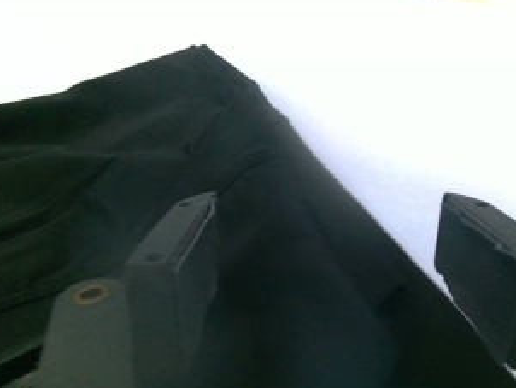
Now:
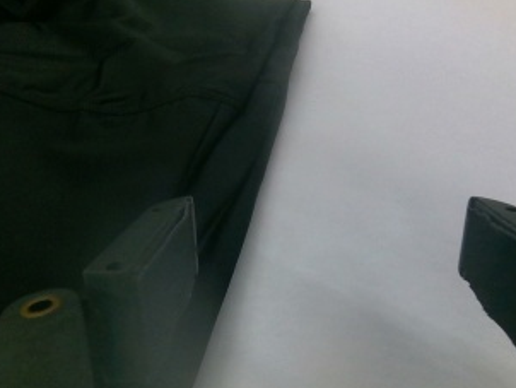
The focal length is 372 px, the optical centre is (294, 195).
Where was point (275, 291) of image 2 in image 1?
hidden
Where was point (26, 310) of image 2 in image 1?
on the gripper
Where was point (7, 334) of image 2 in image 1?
on the gripper
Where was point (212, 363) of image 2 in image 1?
hidden
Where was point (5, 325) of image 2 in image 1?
on the gripper
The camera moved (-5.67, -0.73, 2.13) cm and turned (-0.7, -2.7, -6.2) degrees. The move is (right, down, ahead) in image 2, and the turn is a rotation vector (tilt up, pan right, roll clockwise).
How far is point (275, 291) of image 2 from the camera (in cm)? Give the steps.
Same point in image 1: hidden, so can't triangulate
Depth by eye ≈ 14.1 cm
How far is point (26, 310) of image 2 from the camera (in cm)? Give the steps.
Same point in image 1: it moves with the camera, so can't triangulate
Depth by eye ≈ 6.3 cm
